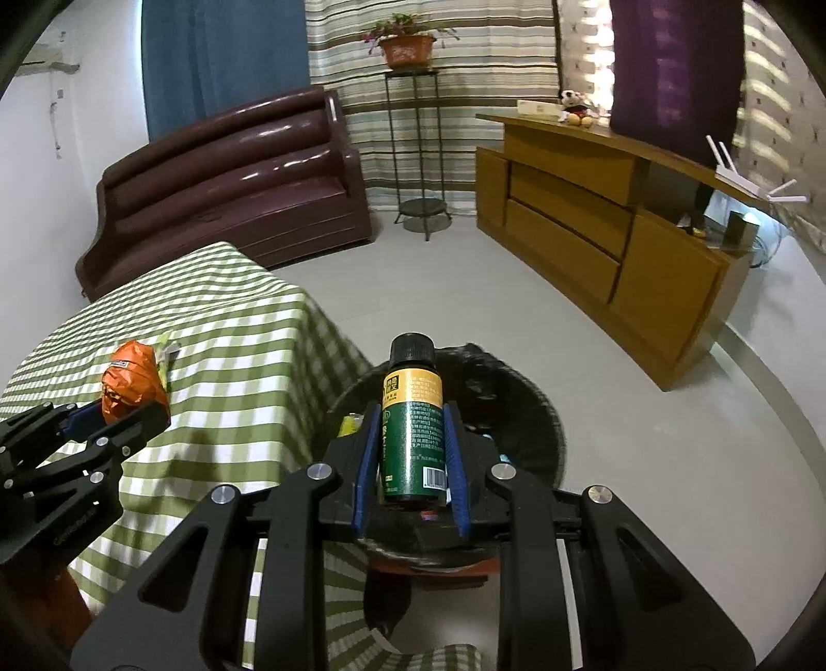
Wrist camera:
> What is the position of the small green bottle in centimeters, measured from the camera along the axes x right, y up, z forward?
(0.0, -3.2, 10.0)
